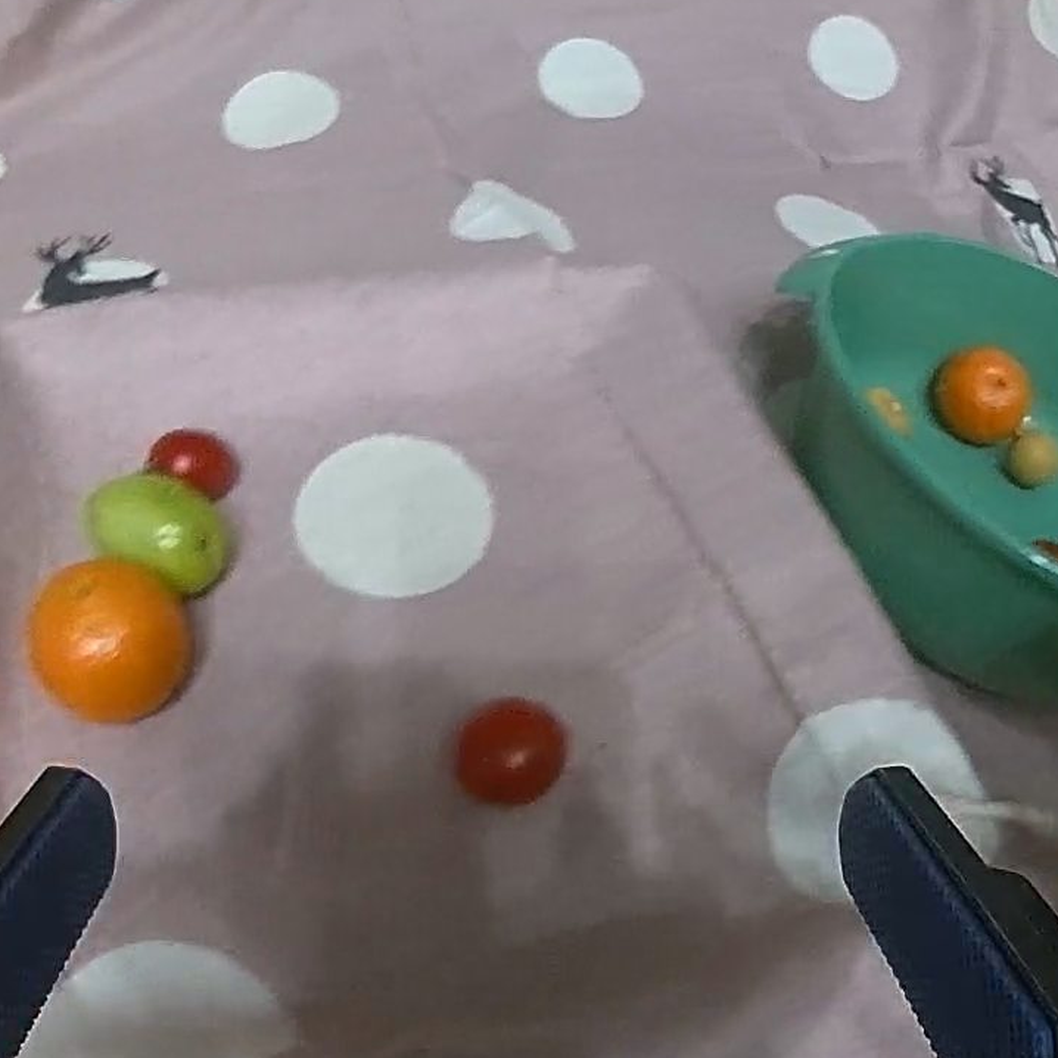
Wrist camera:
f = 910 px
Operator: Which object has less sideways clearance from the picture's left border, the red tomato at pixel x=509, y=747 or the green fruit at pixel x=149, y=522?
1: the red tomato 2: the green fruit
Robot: 2: the green fruit
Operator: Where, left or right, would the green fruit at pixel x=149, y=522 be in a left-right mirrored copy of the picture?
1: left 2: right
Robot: 2: right
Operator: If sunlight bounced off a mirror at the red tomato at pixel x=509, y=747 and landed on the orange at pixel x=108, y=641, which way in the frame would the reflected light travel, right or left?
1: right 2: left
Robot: 2: left
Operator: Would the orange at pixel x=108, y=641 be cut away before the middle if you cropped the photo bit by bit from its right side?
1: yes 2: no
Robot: 2: no
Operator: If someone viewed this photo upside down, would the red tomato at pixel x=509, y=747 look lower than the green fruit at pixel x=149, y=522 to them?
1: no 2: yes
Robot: 1: no
